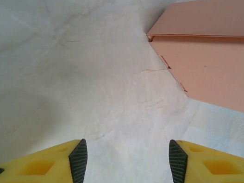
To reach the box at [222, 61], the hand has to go right.
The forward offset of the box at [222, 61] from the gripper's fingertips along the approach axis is 44 mm.
